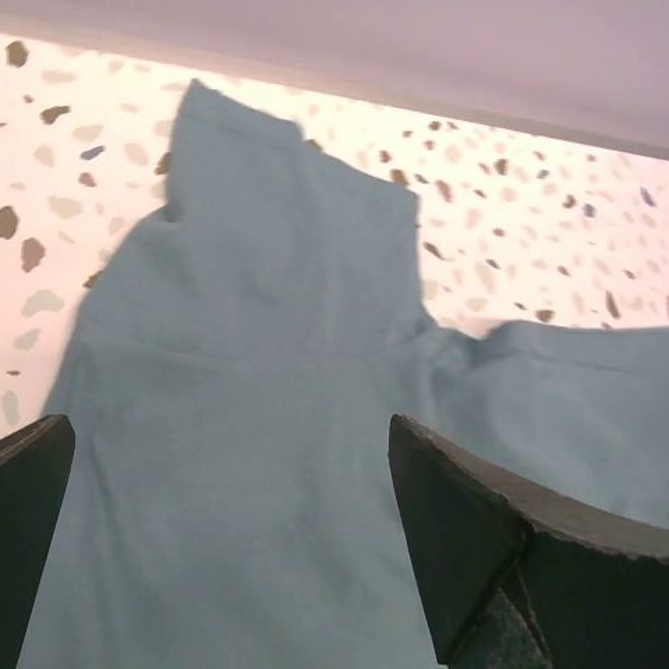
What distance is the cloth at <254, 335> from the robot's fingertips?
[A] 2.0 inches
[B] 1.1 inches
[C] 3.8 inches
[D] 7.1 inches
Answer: D
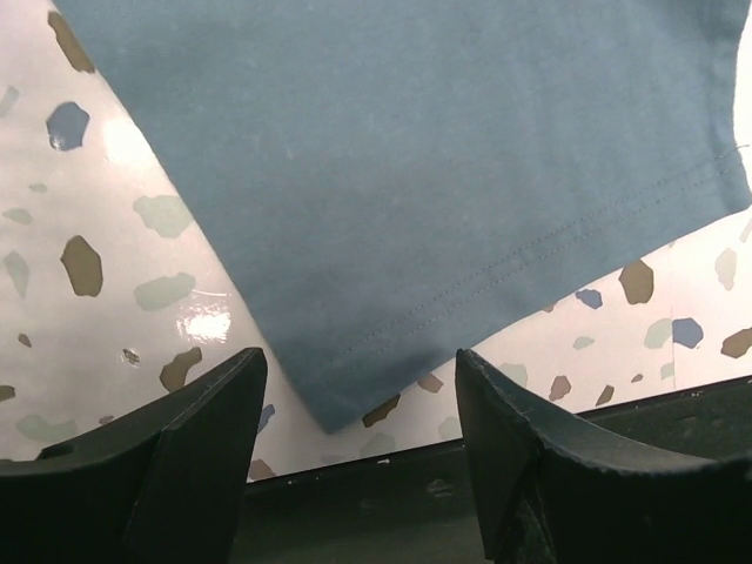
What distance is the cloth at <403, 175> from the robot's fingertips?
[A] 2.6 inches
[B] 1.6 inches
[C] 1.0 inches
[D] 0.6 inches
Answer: A
